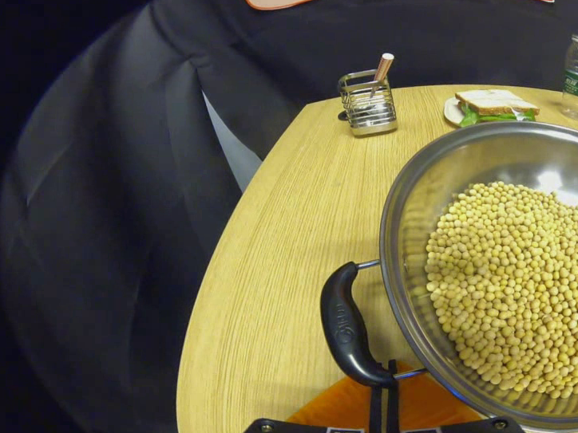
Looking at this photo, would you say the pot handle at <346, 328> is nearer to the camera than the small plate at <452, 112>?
Yep
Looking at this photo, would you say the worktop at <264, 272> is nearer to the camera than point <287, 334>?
Nope
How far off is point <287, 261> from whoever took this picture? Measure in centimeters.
22.7 cm
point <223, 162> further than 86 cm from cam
Nope
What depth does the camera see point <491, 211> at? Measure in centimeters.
15.0 cm
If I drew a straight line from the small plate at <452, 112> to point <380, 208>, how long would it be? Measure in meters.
0.241 m
